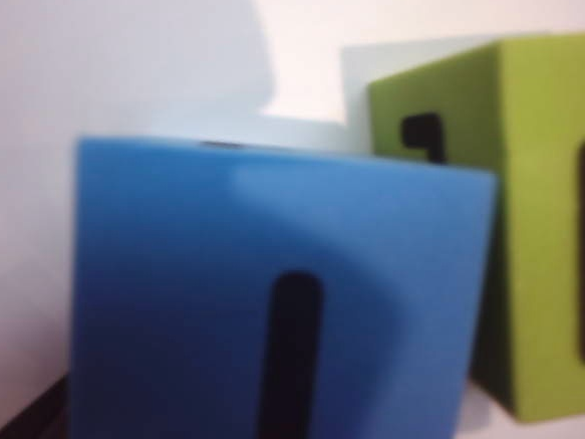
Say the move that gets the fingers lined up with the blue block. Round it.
Right: 0 in and up: 2 in
